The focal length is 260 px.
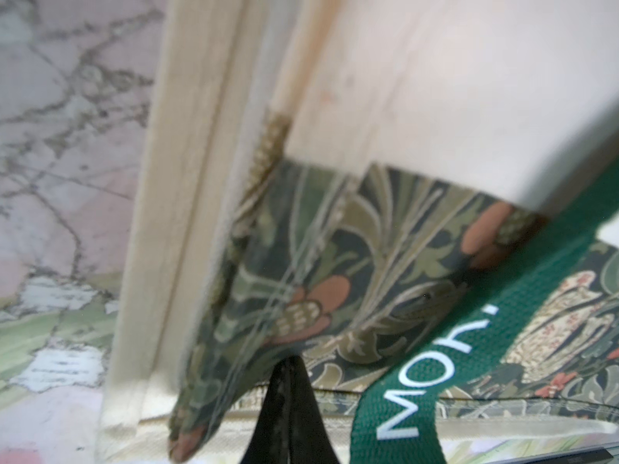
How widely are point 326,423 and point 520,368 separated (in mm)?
98

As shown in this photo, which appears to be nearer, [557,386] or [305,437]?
[305,437]

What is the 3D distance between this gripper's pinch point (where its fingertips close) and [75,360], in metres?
0.070

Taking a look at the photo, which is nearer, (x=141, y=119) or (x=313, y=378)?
(x=141, y=119)

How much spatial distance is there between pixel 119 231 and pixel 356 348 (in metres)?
0.089

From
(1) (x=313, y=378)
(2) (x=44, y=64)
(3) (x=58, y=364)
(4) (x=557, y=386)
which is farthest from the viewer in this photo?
(4) (x=557, y=386)

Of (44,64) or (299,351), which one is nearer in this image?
(44,64)

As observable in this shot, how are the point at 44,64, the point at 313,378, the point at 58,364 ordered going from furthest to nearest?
the point at 313,378 → the point at 58,364 → the point at 44,64

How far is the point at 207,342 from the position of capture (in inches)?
3.14

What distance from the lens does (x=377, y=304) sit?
0.306ft

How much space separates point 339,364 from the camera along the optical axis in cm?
10.7

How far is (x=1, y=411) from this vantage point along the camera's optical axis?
80mm

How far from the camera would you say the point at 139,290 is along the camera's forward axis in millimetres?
71

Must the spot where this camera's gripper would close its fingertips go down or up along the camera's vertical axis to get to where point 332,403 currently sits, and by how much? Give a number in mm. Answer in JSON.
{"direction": "down", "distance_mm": 25}

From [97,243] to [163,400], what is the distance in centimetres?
6.6

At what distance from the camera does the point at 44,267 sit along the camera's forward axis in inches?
2.41

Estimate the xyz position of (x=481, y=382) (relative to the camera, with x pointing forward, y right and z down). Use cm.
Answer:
(13.8, 8.4, 6.9)

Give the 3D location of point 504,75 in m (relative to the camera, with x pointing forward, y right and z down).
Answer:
(0.053, 0.037, -0.028)

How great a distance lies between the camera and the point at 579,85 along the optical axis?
5.7 cm

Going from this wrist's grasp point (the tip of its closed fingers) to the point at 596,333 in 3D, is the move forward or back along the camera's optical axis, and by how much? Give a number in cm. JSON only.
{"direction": "forward", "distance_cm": 3.9}

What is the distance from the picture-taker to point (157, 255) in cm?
6.7

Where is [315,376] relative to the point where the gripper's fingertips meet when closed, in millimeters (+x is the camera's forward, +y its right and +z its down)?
(11, 10, 6)

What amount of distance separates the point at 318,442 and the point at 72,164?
0.080 meters

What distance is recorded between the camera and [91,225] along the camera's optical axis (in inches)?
2.35

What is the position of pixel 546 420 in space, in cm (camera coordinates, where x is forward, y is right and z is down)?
(18.9, 15.5, 11.6)

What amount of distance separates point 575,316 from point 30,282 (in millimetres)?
193

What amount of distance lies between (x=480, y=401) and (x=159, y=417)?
159mm
